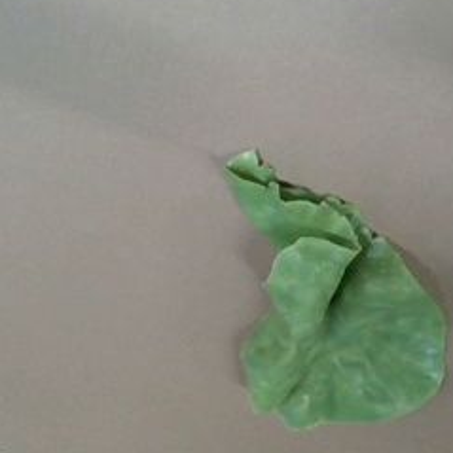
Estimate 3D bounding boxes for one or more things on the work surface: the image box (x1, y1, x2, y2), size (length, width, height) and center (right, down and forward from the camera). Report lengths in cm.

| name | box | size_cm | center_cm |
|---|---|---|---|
| green lettuce leaf | [226, 150, 445, 428] | [14.1, 9.4, 2.4] | [5.0, 3.6, 33.6] |

